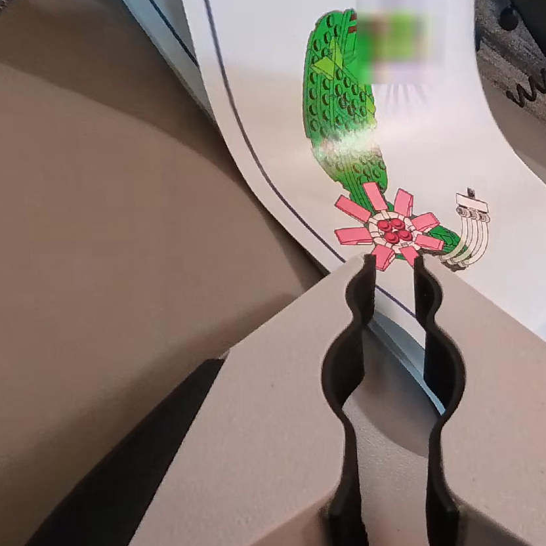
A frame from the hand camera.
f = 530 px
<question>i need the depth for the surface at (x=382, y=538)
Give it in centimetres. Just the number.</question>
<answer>13.7</answer>
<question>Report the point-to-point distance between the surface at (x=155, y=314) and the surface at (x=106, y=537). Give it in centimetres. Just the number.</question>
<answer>7.7</answer>
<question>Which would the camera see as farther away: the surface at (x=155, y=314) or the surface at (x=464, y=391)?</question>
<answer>surface at (x=155, y=314)</answer>
